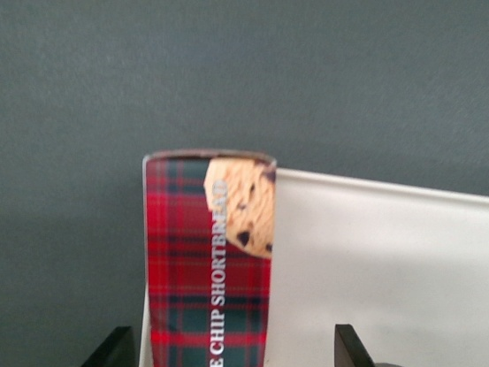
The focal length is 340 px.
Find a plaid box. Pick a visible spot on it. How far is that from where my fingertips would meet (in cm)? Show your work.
Where the fingertips would meet: at (231, 326), depth ≈ 16.3 cm
Plaid box: at (208, 273), depth ≈ 10.8 cm
Ahead = object depth − fingertip depth = 10.8 − 16.3 = -5.5 cm
Right of the fingertips ≈ -0.3 cm
Down from the fingertips ≈ -3.5 cm
Distance = √(ahead² + right² + down²) = √((-5.5)² + (-0.3)² + (-3.5)²) = 6.5 cm
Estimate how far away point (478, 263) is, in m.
0.213
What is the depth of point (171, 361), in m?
0.112
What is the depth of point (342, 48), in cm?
19.4
